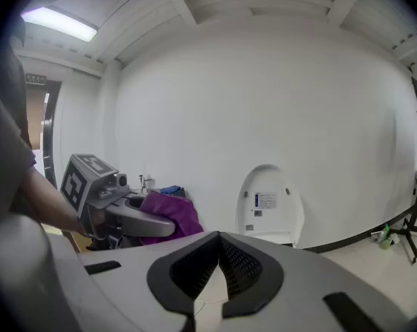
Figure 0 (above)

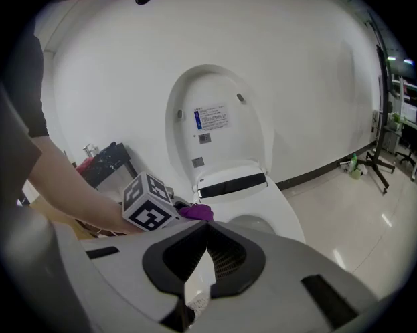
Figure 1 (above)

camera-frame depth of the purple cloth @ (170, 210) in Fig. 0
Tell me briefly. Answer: Roughly 14.5 cm from the viewpoint.
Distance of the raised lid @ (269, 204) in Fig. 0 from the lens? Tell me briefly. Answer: I'd estimate 61.4 cm.
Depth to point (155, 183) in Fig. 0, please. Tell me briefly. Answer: Close to 114.0 cm.
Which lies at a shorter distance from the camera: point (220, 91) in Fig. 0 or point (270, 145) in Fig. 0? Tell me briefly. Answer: Point (270, 145) in Fig. 0, by the look of it.
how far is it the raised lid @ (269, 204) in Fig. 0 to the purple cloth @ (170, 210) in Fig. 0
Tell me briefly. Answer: I'd say 66.2 cm.
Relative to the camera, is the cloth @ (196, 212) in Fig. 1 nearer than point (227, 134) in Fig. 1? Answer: yes
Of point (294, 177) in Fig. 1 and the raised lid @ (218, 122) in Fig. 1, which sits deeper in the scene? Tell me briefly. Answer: It's point (294, 177) in Fig. 1.
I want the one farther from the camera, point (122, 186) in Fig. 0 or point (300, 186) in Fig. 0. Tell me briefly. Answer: Point (300, 186) in Fig. 0 is deeper.
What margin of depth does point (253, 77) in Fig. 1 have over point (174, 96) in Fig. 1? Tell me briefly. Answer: 6.9 cm.
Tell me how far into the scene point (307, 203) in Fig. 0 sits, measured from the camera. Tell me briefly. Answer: Roughly 61.8 cm.
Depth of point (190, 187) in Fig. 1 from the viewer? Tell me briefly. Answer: Roughly 48.7 cm.
